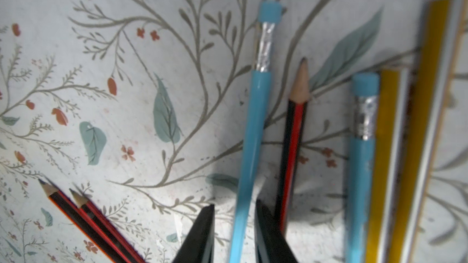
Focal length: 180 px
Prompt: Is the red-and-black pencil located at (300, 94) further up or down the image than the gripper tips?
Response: up

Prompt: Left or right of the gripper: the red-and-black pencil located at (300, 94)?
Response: right

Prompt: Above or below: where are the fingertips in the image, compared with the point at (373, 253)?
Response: above

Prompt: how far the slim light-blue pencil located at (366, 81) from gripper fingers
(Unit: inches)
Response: 3.2 inches

